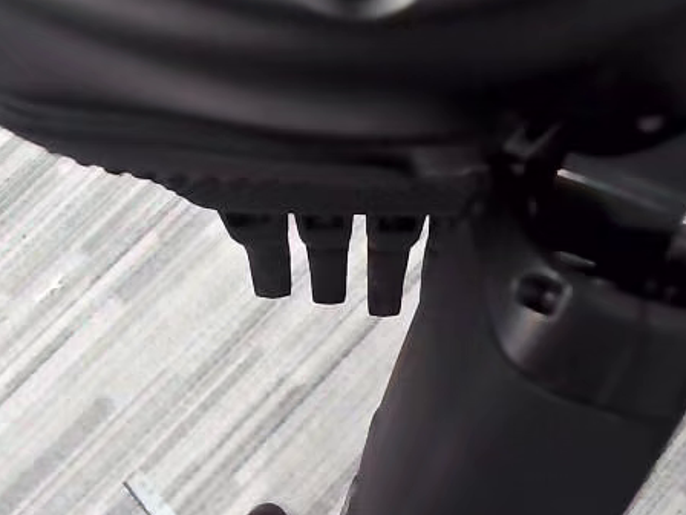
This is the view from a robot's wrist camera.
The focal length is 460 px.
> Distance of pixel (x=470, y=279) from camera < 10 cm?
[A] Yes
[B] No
[A] Yes
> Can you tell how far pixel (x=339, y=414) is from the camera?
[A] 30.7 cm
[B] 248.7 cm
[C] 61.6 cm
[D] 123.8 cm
[C] 61.6 cm
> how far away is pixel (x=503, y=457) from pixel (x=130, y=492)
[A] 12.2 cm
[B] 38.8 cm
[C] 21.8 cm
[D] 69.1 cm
[D] 69.1 cm
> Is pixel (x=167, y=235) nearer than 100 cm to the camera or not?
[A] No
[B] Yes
[B] Yes
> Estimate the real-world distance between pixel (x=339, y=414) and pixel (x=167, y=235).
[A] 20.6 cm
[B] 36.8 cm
[B] 36.8 cm
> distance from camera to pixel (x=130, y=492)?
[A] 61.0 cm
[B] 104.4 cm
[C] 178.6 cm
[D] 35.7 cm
[A] 61.0 cm
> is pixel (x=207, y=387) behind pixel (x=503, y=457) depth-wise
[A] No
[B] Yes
[B] Yes
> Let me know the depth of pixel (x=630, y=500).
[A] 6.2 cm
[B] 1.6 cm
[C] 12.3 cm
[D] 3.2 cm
[A] 6.2 cm
